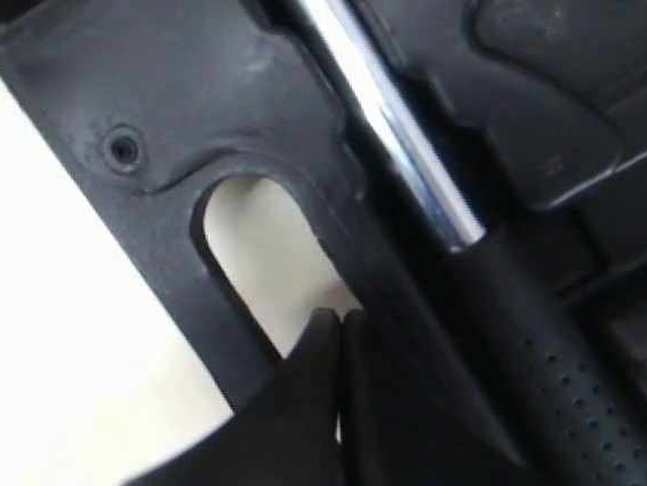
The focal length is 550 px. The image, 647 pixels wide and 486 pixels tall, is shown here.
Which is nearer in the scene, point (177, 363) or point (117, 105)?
point (117, 105)

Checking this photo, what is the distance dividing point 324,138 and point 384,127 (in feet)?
0.038

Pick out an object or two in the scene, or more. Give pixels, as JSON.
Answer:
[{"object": "cut-out handle", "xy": [257, 247]}]

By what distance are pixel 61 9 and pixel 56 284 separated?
0.075 m

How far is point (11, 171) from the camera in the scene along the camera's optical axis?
139 mm

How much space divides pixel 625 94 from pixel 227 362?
0.087 m

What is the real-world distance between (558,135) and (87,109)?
8.4 centimetres

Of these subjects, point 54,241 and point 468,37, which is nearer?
point 468,37

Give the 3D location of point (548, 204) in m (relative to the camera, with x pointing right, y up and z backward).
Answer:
(0.041, 0.007, -0.101)

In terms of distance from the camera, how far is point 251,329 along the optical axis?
109 millimetres

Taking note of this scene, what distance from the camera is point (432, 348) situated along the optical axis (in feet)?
0.355

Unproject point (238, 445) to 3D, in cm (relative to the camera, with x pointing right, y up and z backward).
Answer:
(-1.0, -2.4, -6.8)

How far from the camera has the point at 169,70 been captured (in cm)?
9.7

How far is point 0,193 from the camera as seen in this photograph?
141 mm

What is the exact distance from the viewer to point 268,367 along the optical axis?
0.361 feet

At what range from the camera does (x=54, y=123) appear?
10.2 centimetres

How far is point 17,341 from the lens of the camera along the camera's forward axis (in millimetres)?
152
